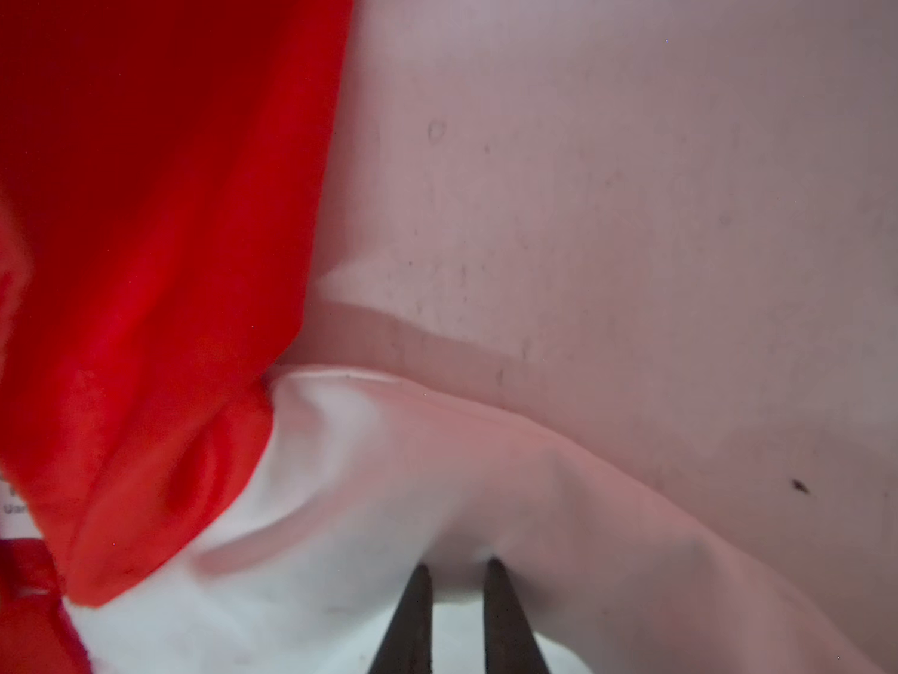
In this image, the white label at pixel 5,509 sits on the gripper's left.
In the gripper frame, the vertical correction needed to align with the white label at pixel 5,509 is 0.005 m up.
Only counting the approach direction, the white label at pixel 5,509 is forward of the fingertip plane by 0.016 m.
